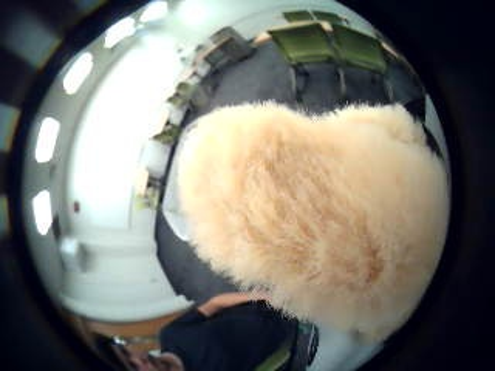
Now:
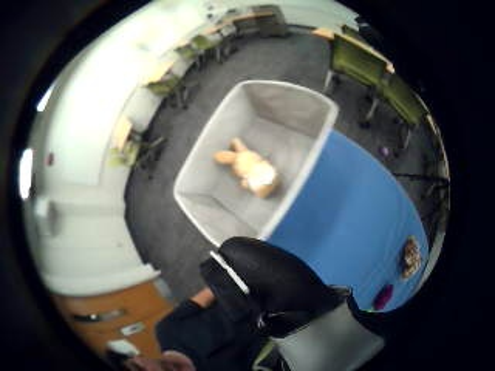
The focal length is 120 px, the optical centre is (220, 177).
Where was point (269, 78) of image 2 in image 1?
[249, 98]
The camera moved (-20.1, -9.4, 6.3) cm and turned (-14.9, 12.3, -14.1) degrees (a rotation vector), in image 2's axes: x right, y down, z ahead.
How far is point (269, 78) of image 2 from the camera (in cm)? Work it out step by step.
Match in image 1: (249, 98)
Lens distortion: too large to triangulate
Depth by eye ≈ 115.4 cm
